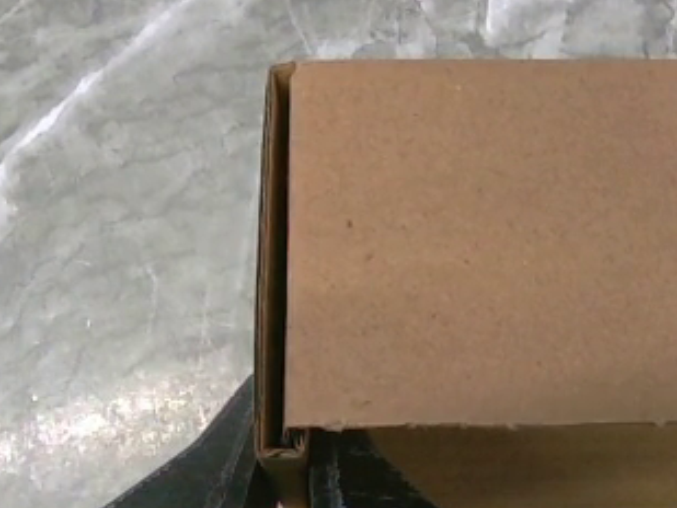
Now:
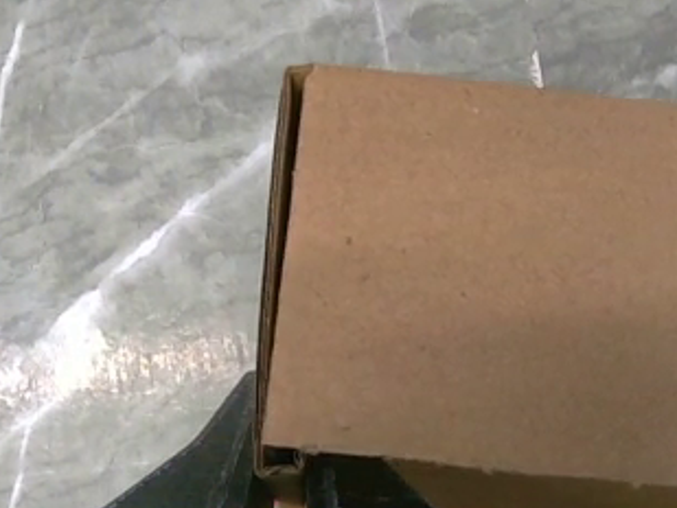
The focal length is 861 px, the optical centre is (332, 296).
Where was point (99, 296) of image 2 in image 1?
[4, 169]
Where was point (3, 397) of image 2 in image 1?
out of view
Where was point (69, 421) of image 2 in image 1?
out of view
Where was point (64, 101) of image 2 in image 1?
out of view
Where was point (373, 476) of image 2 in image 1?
on the gripper
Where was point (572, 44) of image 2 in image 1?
out of view
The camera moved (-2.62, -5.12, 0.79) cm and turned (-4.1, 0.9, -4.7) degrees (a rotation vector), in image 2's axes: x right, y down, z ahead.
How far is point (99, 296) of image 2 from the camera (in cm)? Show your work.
Same point in image 1: (4, 169)
Lens distortion: small
With the camera's turn undone = (4, 169) rotated by (4.1, -0.9, 4.7) degrees = (-2, 77)
Disparity in y = 77 - 296 = -219 px
Pixels from centre = 77 - 296 = -219 px
Depth = (focal length · move down - pixels from centre · move ahead) / disparity = (861 · (-5.12) - (-219) · 0.79) / (-219) = (-4408.32 - (-173.01)) / (-219) = -4235.31 / (-219) = 19.3 cm
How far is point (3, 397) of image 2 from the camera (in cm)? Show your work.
Same point in image 1: out of view, so can't triangulate
Depth by eye ≈ 18.8 cm
